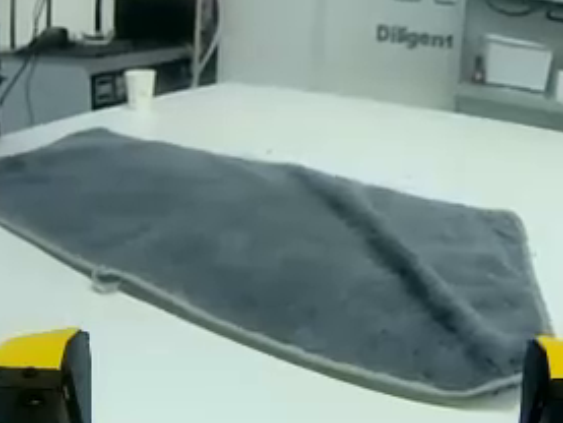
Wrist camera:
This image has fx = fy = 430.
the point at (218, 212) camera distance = 0.455 m
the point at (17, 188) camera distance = 0.479 m
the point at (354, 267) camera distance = 0.376 m
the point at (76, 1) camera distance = 4.032 m
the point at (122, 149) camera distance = 0.633 m
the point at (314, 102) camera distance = 1.114 m
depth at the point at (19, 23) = 4.497 m
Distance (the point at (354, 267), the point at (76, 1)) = 4.968 m
